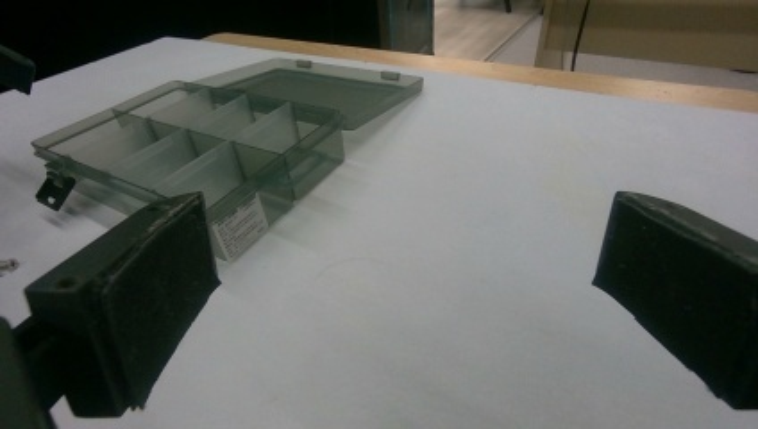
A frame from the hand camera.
- How wide should I open the fingers to get around the white label, in cm? Leave out the unit.
= 3.3
